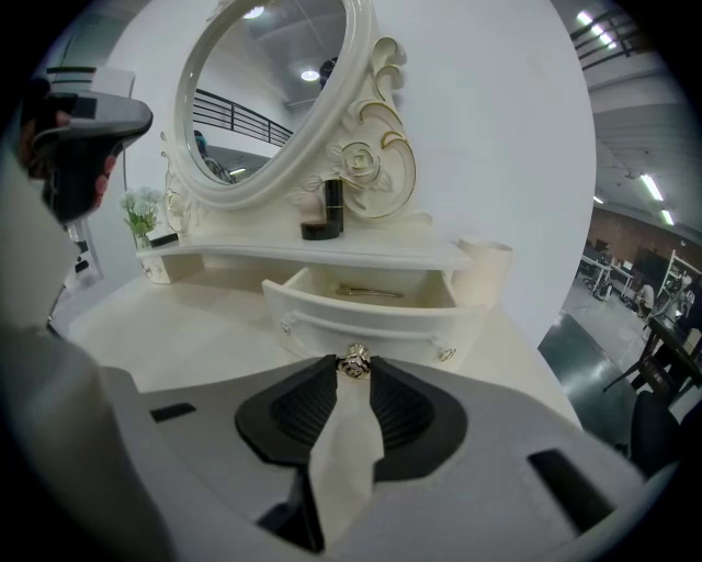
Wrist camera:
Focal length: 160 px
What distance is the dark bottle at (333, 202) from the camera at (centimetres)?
22.1 centimetres

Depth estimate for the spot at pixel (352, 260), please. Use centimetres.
14.8 centimetres

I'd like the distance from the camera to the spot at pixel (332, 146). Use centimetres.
21.4 centimetres

